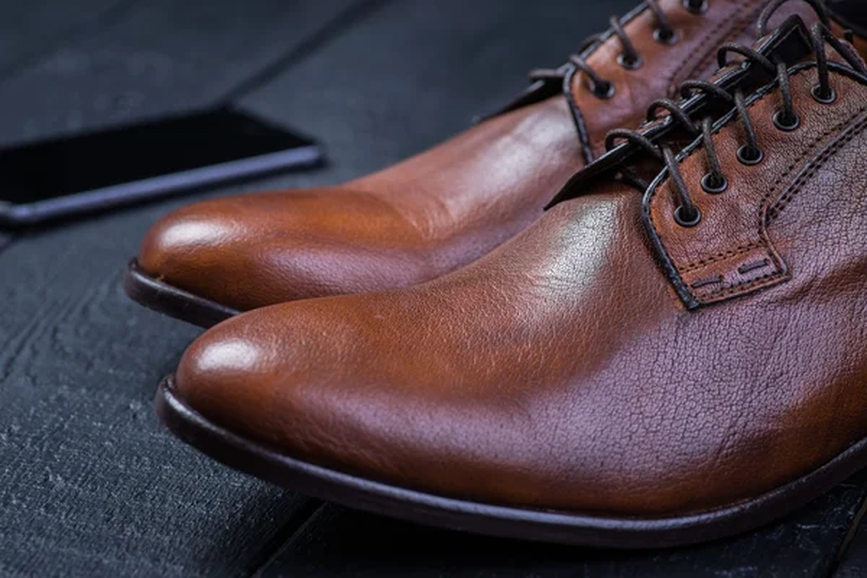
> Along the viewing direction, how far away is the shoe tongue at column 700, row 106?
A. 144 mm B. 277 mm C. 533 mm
C.
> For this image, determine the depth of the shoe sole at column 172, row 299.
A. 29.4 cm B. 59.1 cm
B.
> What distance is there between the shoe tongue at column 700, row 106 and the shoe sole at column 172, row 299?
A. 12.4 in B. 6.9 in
B.
